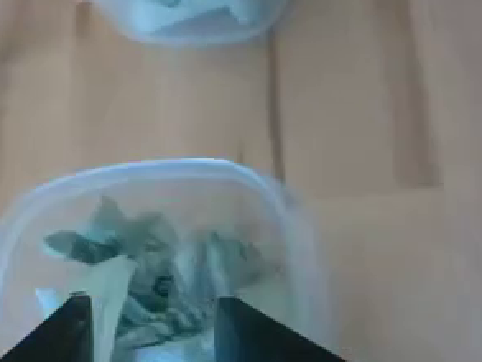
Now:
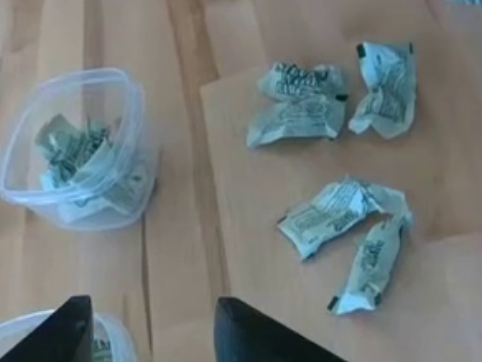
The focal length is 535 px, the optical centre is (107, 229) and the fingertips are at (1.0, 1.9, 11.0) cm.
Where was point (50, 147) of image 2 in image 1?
out of view
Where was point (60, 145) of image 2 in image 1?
out of view
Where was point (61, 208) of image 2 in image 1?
[137, 5]
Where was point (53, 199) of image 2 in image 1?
out of view
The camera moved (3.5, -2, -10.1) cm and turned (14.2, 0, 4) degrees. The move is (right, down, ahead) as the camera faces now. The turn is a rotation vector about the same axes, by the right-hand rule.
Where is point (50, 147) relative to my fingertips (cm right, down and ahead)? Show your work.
Match in image 1: out of view, so can't triangulate
Estimated depth ≈ 31.5 cm
Right of the camera = (x - centre x) · depth / focal length = (50 - 107) · 31.5 / 535 = -3.4 cm
Down from the camera = (y - centre y) · depth / focal length = (147 - 229) · 31.5 / 535 = -4.8 cm
From the fingertips = (right, down, depth) - fingertips = (-3.4, -4.8, 31.5) - (1.0, 1.9, 11.0) = (-4.4, -6.7, 20.5) cm
Would closing now pinch that exact spot? no
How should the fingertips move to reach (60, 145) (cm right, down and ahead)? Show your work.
Match in image 1: out of view, so can't triangulate
Estimated depth ≈ 31.1 cm
Right of the camera = (x - centre x) · depth / focal length = (60 - 107) · 31.1 / 535 = -2.7 cm
Down from the camera = (y - centre y) · depth / focal length = (145 - 229) · 31.1 / 535 = -4.9 cm
From the fingertips = (right, down, depth) - fingertips = (-2.7, -4.9, 31.1) - (1.0, 1.9, 11.0) = (-3.7, -6.8, 20.1) cm
Would closing now pinch that exact spot? no
